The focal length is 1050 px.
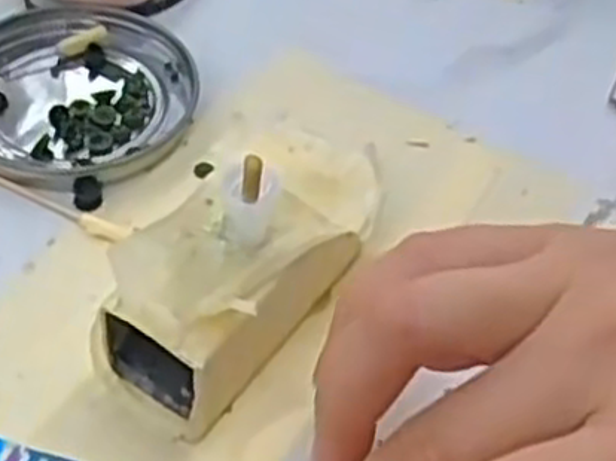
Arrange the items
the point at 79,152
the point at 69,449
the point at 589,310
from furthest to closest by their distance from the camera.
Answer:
the point at 79,152, the point at 69,449, the point at 589,310

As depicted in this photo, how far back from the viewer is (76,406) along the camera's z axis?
0.258 metres

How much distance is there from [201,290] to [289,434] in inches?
1.72

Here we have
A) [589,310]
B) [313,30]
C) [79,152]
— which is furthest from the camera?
[313,30]

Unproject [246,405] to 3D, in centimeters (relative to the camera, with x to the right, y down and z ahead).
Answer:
(-1.5, 4.3, 26.3)

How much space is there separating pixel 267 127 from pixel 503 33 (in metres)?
0.126

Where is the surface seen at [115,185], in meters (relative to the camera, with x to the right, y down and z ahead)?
(-0.057, -0.013, 0.308)

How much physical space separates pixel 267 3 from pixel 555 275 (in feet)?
0.634

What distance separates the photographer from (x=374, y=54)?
0.361 metres

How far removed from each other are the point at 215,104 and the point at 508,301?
0.150 m

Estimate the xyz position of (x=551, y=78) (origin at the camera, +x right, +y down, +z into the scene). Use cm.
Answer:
(8.2, -5.2, 36.0)

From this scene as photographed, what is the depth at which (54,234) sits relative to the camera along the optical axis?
0.294m

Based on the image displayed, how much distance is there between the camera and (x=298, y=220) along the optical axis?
26.4cm

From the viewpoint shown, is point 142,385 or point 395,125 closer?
point 142,385

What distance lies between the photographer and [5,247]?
29.0 cm

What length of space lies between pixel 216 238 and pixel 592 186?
130 mm

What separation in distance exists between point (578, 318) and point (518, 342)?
0.47 inches

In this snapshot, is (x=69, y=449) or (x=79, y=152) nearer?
(x=69, y=449)

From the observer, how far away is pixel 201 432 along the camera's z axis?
0.840 ft

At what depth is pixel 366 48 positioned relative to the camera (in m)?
0.361

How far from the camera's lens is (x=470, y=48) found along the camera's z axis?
367mm

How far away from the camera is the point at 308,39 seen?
0.361 metres

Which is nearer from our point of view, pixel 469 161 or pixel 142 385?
pixel 142 385
